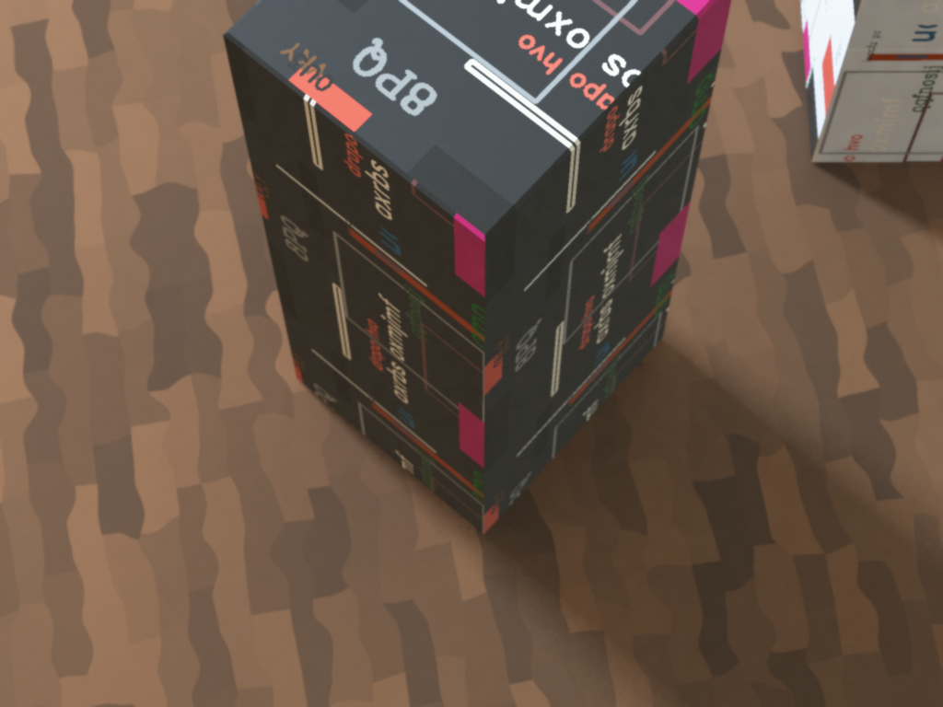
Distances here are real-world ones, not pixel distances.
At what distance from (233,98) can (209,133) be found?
0.013m

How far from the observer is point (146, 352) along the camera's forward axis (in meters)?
0.607

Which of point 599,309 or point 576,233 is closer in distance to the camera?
point 576,233

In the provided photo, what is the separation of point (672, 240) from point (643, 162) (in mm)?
73

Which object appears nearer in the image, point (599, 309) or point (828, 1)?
point (599, 309)

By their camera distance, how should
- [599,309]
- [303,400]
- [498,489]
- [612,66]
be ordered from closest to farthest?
1. [612,66]
2. [599,309]
3. [498,489]
4. [303,400]

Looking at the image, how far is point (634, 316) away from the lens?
22.07 inches

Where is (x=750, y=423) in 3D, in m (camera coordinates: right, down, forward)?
(0.076, 0.019, 0.598)

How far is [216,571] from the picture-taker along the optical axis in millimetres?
583

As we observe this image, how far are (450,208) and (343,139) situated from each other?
0.092ft

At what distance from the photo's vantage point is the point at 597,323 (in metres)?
0.532

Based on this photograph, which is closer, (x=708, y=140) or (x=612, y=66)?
(x=612, y=66)

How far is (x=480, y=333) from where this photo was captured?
45.7cm

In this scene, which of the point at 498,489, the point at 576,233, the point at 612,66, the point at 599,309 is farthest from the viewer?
the point at 498,489

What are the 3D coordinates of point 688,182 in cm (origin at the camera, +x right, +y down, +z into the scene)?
(5.1, -4.0, 51.3)

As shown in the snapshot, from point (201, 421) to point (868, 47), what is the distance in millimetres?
205

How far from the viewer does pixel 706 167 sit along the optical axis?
2.060 feet

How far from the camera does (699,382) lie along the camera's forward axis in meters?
0.603

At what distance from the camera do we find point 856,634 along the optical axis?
576 mm

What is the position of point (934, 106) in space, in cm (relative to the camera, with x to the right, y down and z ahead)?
(12.7, -6.8, 59.6)

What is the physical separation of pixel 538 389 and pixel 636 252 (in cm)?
4.1

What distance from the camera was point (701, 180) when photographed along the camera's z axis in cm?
62.6

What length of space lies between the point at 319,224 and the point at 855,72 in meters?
0.174
